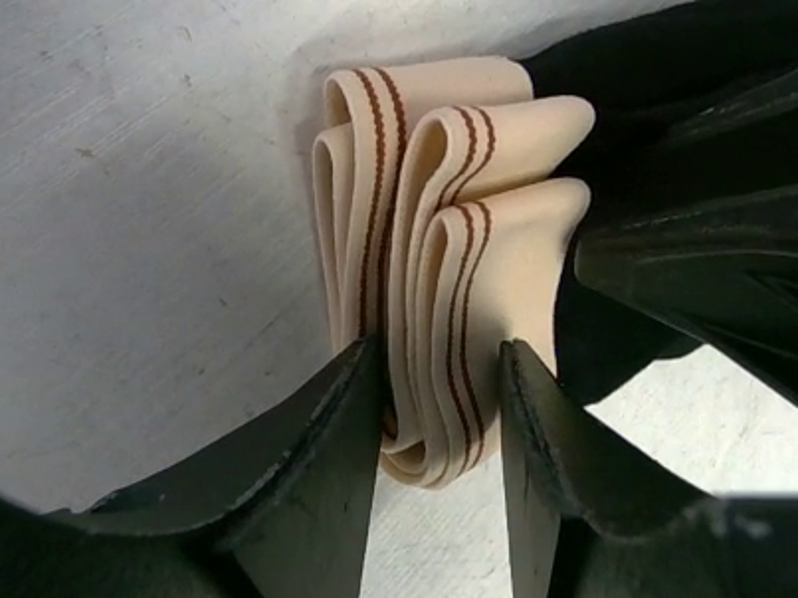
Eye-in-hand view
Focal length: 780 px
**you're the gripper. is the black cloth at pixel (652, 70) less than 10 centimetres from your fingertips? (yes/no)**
yes

